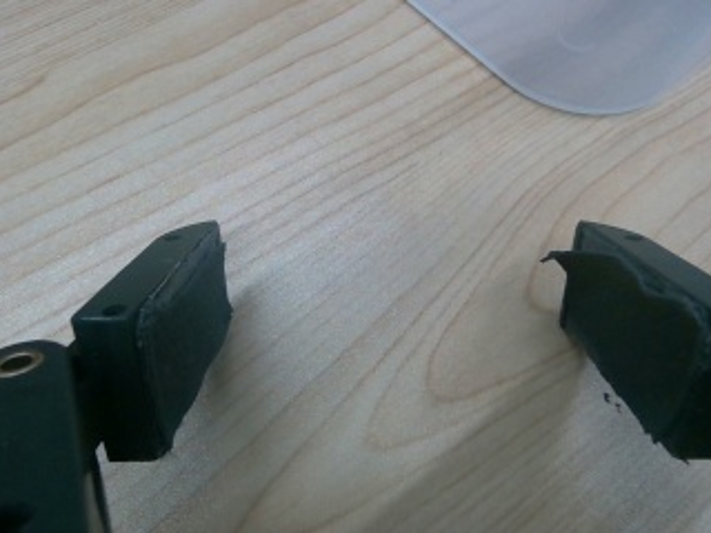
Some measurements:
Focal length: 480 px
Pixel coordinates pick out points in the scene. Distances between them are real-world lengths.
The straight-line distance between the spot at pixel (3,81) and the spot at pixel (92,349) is 113 mm.
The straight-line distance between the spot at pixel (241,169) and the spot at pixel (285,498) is 76 mm.
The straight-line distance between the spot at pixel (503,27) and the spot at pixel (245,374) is 121 mm.
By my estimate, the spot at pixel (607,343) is 81 mm from the camera.
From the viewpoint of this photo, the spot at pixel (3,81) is 133 mm away.
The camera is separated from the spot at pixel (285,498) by 91 mm.
